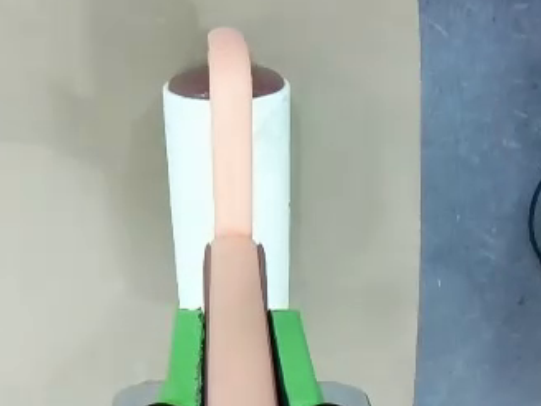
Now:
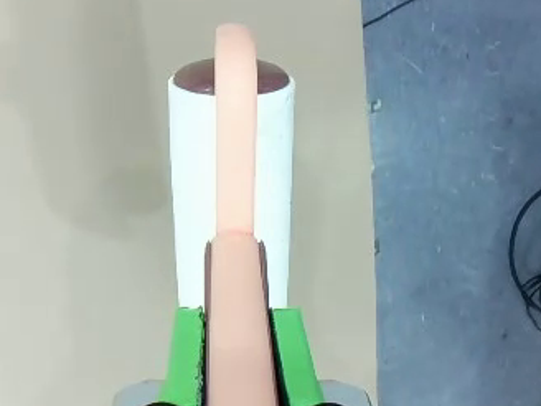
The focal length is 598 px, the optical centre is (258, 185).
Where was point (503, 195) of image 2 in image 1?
[525, 162]
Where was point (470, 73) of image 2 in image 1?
[496, 36]
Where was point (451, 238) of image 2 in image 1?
[470, 205]
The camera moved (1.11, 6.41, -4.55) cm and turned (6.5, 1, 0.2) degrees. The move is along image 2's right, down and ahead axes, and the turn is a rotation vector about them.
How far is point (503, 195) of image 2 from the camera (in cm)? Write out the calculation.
In image 1: (525, 162)
Lens distortion: too large to triangulate
Depth ≈ 127.9 cm
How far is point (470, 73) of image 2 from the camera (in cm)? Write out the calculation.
In image 1: (496, 36)
Lens distortion: too large to triangulate
Depth ≈ 117.9 cm
